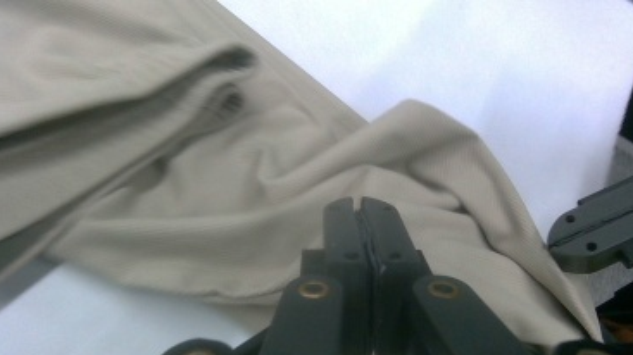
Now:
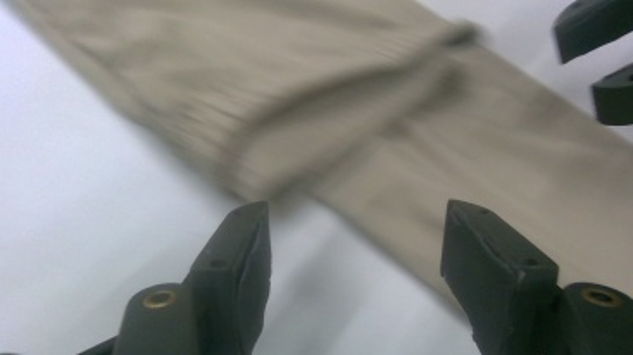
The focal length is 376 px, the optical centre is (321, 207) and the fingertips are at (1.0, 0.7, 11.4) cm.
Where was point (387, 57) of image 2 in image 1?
[128, 84]
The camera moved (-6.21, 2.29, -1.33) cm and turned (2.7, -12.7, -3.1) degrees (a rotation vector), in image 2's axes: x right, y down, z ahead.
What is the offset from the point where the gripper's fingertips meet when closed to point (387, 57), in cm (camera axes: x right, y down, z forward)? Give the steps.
Same point in image 1: (128, 84)
Lens distortion: small
Without the rotation = (128, 84) rotated by (-2.7, 12.7, 3.1) degrees = (231, 105)
Parallax in x = 231 - 387 = -156 px
Pixels from centre = 231 - 321 = -90 px
Depth = (focal length * move right - pixels from centre * move ahead) / parallax = (376 * (-6.21) - (-90) * (-1.33)) / (-156) = (-2334.96 - 119.7) / (-156) = -2454.66 / (-156) = 15.7 cm
Right of the camera = (x - centre x) * depth / focal length = (387 - 321) * 15.7 / 376 = 2.8 cm
Down from the camera = (y - centre y) * depth / focal length = (57 - 207) * 15.7 / 376 = -6.3 cm
From the fingertips = (right, down, depth) - fingertips = (2.8, -6.3, 15.7) - (1.0, 0.7, 11.4) = (1.8, -7.0, 4.3) cm
Between the fingers? no
